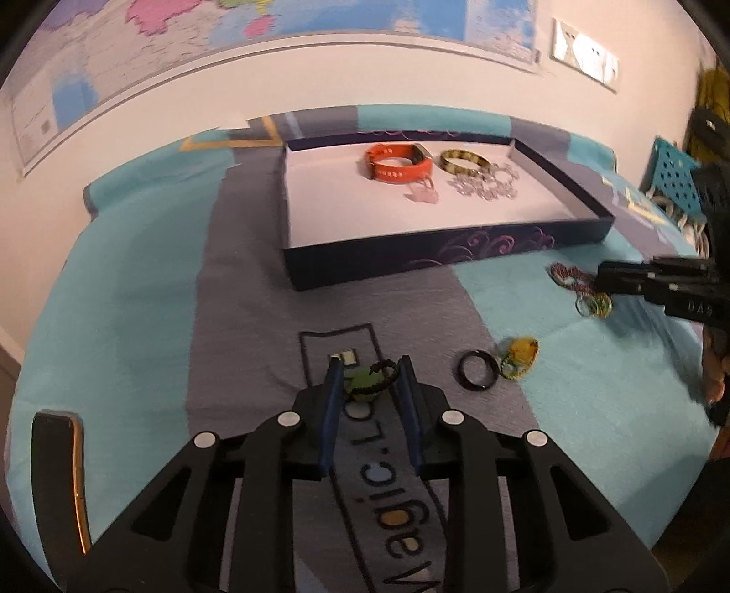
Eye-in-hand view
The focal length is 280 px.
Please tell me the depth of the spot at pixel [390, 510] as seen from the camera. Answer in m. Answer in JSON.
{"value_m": 0.088}
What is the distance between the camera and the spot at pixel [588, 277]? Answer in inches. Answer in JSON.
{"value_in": 6.9}
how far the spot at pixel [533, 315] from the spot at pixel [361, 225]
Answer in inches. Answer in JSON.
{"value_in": 5.3}
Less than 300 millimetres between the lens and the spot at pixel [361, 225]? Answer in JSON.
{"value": true}
